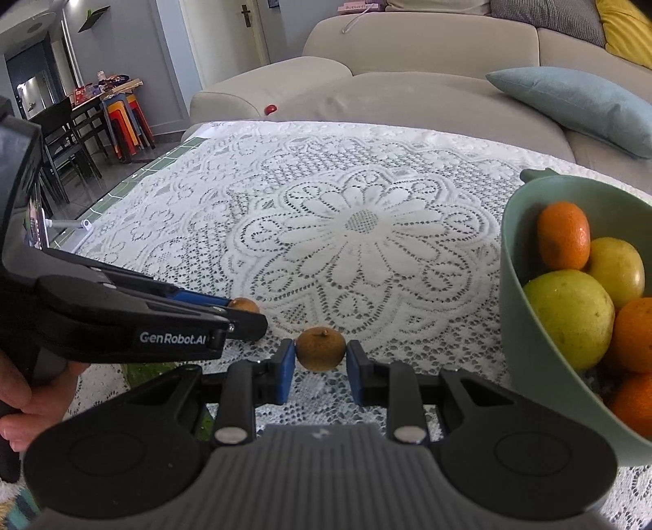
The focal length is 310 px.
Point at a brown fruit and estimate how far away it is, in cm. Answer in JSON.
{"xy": [320, 346], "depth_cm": 13.5}
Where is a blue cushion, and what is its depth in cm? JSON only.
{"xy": [551, 92], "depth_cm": 41.8}
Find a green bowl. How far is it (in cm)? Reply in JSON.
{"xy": [540, 370], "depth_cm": 9.2}
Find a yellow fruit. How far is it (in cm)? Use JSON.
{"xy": [573, 308], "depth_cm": 11.4}
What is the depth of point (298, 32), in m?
1.22
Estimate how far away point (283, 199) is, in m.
0.33
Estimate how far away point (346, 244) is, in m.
0.26
